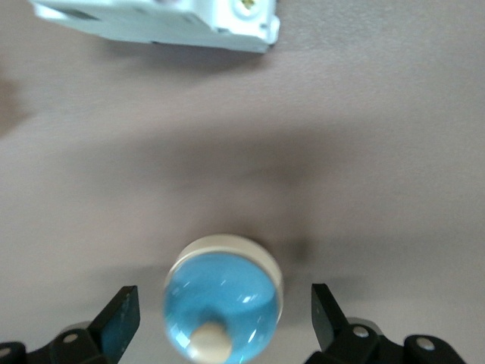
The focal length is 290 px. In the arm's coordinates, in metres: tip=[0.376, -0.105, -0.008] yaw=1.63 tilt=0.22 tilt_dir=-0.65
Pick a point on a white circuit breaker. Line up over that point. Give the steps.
White circuit breaker: at (231, 24)
Spot straight below the gripper: (224, 290)
Offset right in the picture: about 0.013 m
Offset up in the picture: about 0.124 m
Picture right, in the arm's axes = (cos(yaw), sin(yaw)) = (cos(1.63), sin(1.63)) = (-0.059, 0.998)
Picture up, in the arm's axes = (-sin(yaw), cos(yaw)) = (-0.998, -0.059)
Move = offset right * picture right + offset up * picture up = 0.013 * (-0.059, 0.998) + 0.124 * (-0.998, -0.059) = (-0.125, 0.006) m
Target = tip + move = (0.376, -0.105) + (-0.125, 0.006) = (0.251, -0.099) m
Length of the move = sqrt((-0.125)^2 + 0.006^2) = 0.125 m
Lined up before the move (within 0.02 m)? 0.125 >= 0.02, so no
